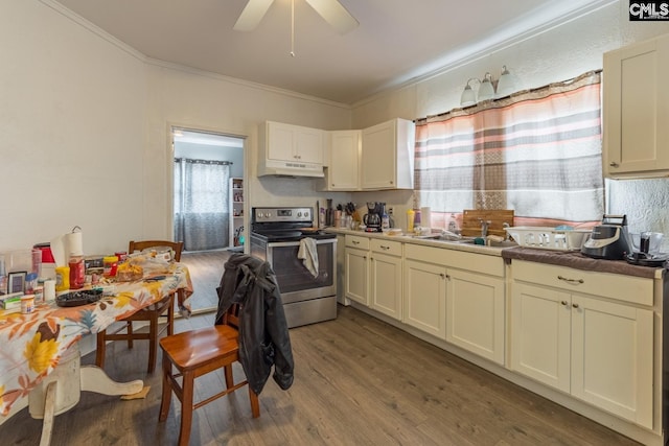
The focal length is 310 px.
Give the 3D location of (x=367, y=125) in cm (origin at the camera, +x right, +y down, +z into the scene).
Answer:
(44, -131, 413)

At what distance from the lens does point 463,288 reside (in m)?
2.34

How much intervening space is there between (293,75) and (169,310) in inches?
104

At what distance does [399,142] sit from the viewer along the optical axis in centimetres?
331

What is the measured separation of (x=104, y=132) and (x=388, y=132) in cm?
266

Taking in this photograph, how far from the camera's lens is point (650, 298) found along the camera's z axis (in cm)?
148

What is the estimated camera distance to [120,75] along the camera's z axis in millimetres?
2727

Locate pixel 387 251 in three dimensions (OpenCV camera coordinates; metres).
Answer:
(0.52, 0.28, 3.03)

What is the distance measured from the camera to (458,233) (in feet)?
9.57

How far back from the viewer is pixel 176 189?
6.91m

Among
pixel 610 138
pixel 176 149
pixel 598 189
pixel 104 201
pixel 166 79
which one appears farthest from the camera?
pixel 176 149

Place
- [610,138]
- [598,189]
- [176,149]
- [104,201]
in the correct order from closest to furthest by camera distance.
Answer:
[610,138]
[598,189]
[104,201]
[176,149]

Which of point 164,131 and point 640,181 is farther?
point 164,131

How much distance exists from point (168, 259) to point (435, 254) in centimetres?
200

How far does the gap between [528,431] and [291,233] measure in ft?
8.73

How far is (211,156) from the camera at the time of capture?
7.43 m

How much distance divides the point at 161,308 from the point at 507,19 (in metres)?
3.36

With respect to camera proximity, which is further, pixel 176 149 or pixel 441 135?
pixel 176 149

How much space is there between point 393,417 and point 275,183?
9.15ft

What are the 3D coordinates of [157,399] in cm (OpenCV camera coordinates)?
(-110, 110, 192)

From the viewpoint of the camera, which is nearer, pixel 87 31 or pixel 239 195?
pixel 87 31

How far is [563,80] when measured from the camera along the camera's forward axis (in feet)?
7.44

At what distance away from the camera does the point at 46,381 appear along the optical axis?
4.80ft
